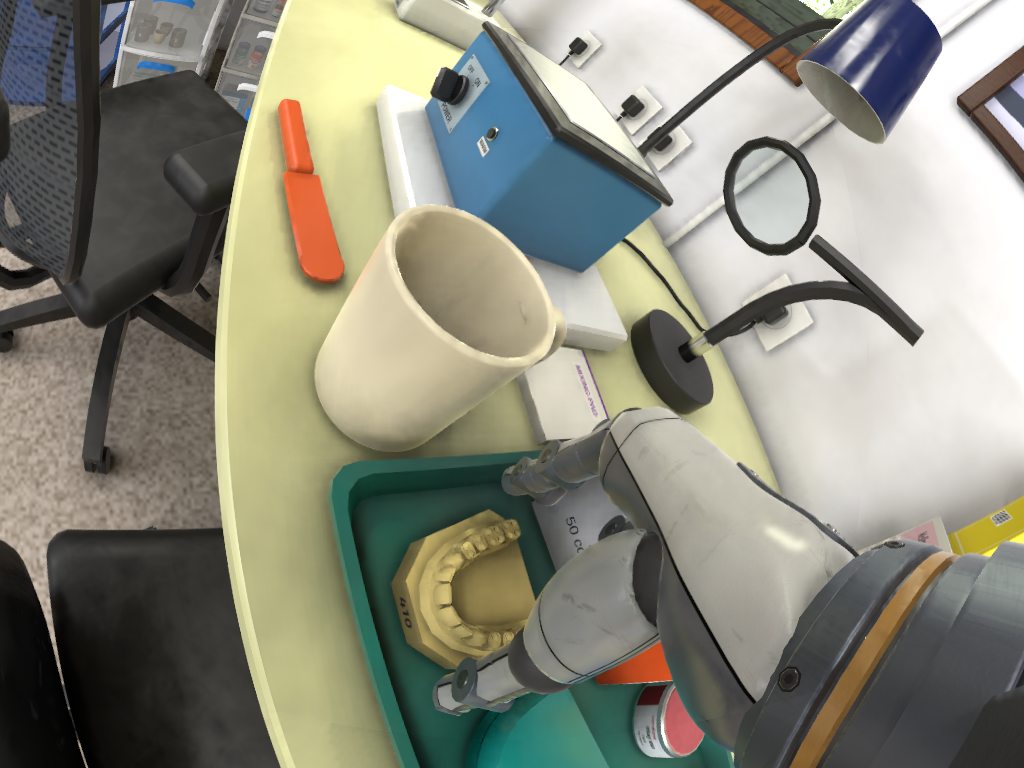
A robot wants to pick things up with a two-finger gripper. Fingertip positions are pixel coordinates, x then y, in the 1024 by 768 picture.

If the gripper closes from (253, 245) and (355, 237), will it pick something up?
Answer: No

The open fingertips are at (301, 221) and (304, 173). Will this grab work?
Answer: No

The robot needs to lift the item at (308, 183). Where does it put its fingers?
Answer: [[265, 178], [331, 185]]

